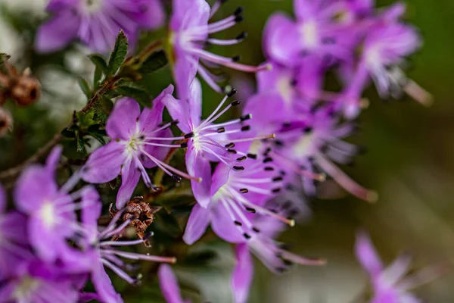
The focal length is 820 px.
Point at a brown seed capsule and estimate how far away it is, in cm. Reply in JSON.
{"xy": [139, 215], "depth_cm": 12.8}
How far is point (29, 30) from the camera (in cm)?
17.7
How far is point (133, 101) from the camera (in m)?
0.127
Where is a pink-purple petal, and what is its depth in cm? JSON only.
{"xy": [196, 224], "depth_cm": 13.6}
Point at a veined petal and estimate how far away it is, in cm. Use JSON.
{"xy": [199, 172], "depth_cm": 13.3}
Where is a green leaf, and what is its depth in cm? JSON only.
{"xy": [118, 54], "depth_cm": 12.9}
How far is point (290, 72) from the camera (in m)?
0.172
